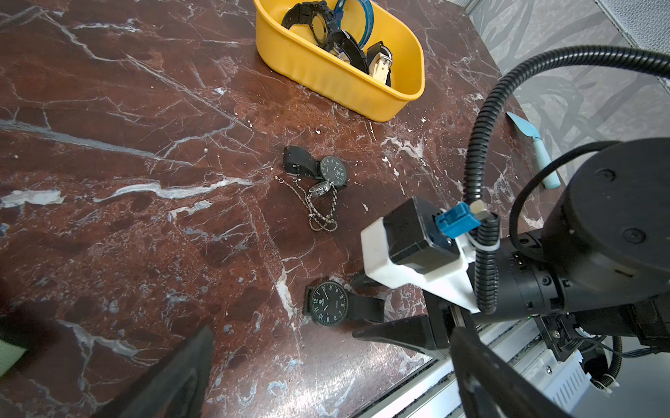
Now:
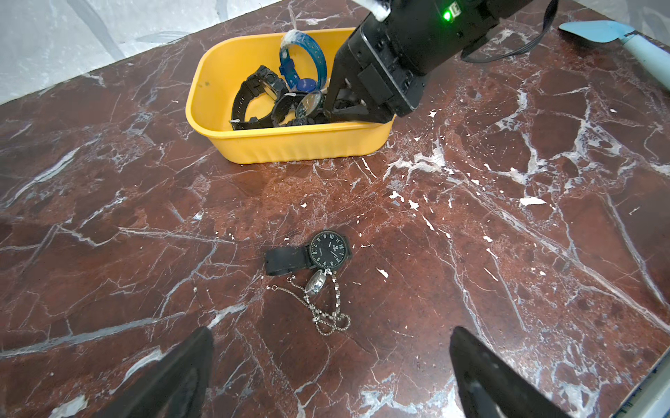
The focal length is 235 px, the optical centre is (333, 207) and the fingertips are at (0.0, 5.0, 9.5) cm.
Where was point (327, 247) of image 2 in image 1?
[332, 169]
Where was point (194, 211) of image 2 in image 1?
[217, 84]
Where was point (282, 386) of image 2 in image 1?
[272, 253]
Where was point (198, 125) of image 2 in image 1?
[262, 6]
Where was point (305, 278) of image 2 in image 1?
[308, 185]
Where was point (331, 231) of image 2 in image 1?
[337, 160]
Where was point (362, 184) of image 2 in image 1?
[365, 140]
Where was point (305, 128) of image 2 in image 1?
[352, 68]
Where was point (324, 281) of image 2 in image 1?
[327, 190]
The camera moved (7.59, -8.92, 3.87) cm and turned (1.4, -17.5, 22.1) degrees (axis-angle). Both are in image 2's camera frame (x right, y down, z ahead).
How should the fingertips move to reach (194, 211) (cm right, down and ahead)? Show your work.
In image 1: (217, 84)
Lens distortion: small, but non-square pixels can throw off triangulation
Estimated depth ~ 27.8 cm
Right of the camera = (x - centre x) * depth / focal length = (194 - 333) * 27.8 / 235 = -16.4 cm
Down from the camera = (y - centre y) * depth / focal length = (211 - 207) * 27.8 / 235 = 0.5 cm
Offset = (right, down, depth) - fingertips = (-16.4, 0.5, 27.8) - (0.0, 5.0, 9.5) = (-16.4, -4.5, 18.3) cm
Between the fingers? no
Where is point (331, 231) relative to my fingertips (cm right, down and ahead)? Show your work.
In image 1: (337, 160)
Lens distortion: small
Corrected for the turn = (337, 160) rotated by (-1.4, 17.5, -22.1) degrees = (391, 152)
Shift in y = 152 - 231 = -79 px
Pixels from centre = 152 - 207 = -55 px
Depth = (focal length * move down - pixels from centre * move ahead) / shift = (235 * (-8.92) - (-55) * 3.87) / (-79) = (-2096.2 - (-212.85)) / (-79) = -1883.35 / (-79) = 23.8 cm
Right of the camera ~ -0.2 cm
Down from the camera ~ 2.2 cm
Offset = (right, down, depth) - fingertips = (-0.2, 2.2, 23.8) - (0.0, 5.0, 9.5) = (-0.2, -2.8, 14.3) cm
Between the fingers? no
